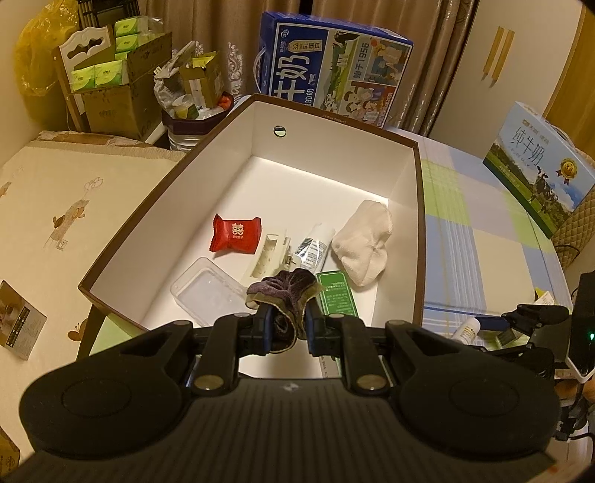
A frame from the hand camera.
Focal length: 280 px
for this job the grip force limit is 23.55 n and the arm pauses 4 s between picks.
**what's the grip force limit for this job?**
23.55 n

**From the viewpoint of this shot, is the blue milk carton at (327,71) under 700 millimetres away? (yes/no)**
yes

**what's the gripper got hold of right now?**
a dark, bunched-up piece of fabric

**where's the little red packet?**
the red packet is inside the big white box with the brown rim.

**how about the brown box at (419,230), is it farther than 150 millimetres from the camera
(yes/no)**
yes

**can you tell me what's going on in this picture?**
a black robot gripper is working over an open white box with a few small household items in it, in a room with milk cartons and cardboard boxes around.

